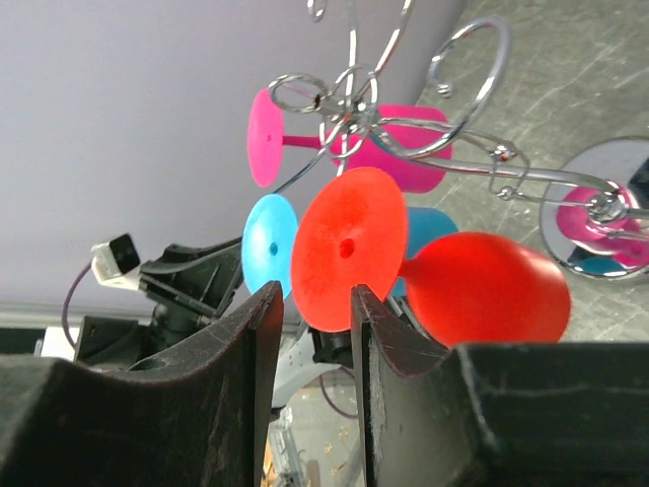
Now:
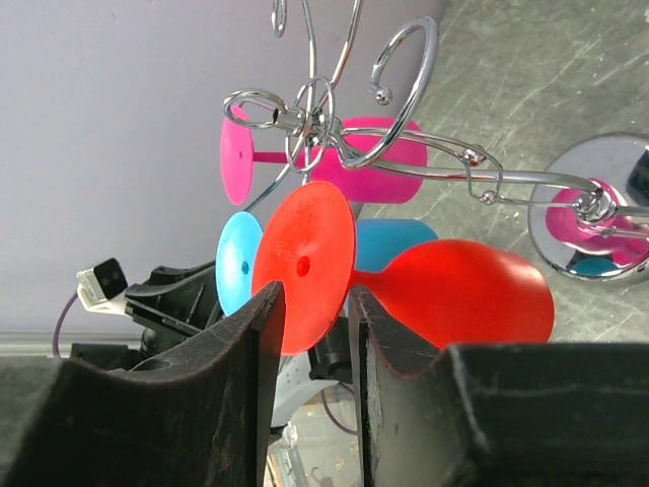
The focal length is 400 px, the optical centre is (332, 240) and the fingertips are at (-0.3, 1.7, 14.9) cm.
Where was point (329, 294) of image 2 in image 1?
[375, 275]
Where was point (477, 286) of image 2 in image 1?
[503, 279]
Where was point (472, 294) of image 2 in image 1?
[501, 285]
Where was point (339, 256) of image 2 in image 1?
[388, 239]
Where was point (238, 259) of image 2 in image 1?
[267, 240]
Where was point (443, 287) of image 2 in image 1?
[475, 277]
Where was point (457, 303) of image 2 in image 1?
[487, 293]
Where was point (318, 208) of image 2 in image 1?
[365, 193]
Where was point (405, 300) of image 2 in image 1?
[438, 288]
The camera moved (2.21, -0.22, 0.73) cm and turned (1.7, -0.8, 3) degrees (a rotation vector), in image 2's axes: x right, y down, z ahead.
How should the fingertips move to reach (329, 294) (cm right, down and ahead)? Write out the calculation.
In image 1: (375, 275)
Lens distortion: small
Without the rotation = (375, 275) rotated by (-1.7, 0.8, -3) degrees = (383, 285)
Disparity in x = 383 - 329 = 54 px
Pixels from centre = 383 - 332 = 51 px
Depth = (focal length * move right - pixels from centre * move ahead) / disparity = (400 * 2.21 - 51 * 0.73) / 54 = (884 - 37.23) / 54 = 846.77 / 54 = 15.7 cm
Right of the camera = (x - centre x) * depth / focal length = (329 - 332) * 15.7 / 400 = -0.1 cm
Down from the camera = (y - centre y) * depth / focal length = (294 - 240) * 15.7 / 400 = 2.1 cm
Offset = (right, down, depth) - fingertips = (-0.1, 2.1, 15.7) - (-0.3, 1.7, 14.9) = (0.2, 0.4, 0.8) cm
Would closing now pinch that exact spot? yes
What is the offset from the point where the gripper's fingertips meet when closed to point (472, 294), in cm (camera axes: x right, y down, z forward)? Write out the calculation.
In image 1: (501, 285)
Lens distortion: small
Without the rotation = (501, 285) rotated by (-1.7, 0.8, -3) degrees = (511, 288)
Disparity in x = 511 - 472 = 39 px
Pixels from centre = 511 - 332 = 179 px
Depth = (focal length * move right - pixels from centre * move ahead) / disparity = (400 * 2.21 - 179 * 0.73) / 39 = (884 - 130.67) / 39 = 753.33 / 39 = 19.3 cm
Right of the camera = (x - centre x) * depth / focal length = (472 - 332) * 19.3 / 400 = 6.8 cm
Down from the camera = (y - centre y) * depth / focal length = (294 - 240) * 19.3 / 400 = 2.6 cm
Offset = (right, down, depth) - fingertips = (6.8, 2.6, 19.3) - (-0.3, 1.7, 14.9) = (7.1, 0.9, 4.4) cm
Would closing now pinch that exact spot? no
